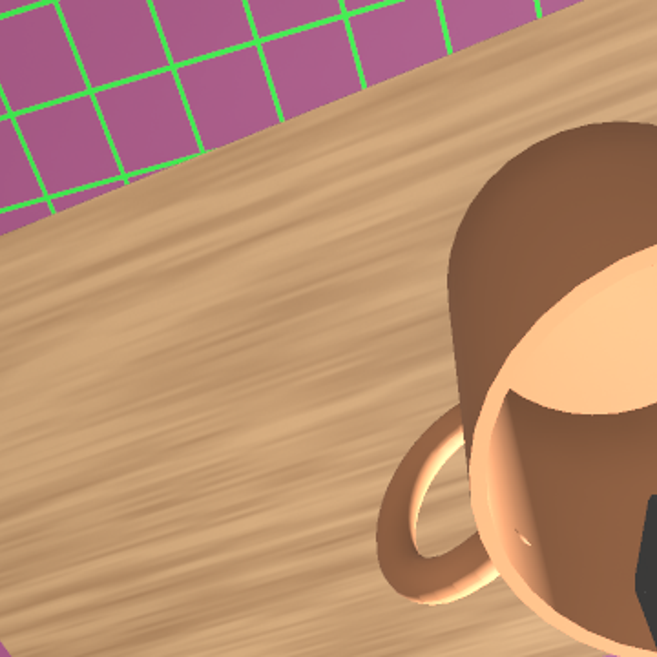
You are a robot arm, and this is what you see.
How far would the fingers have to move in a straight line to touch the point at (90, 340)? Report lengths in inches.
6.2 in
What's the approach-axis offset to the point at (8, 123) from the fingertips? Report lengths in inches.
5.3 in
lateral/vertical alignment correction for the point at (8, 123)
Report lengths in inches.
3.7 in to the left, then 1.3 in up
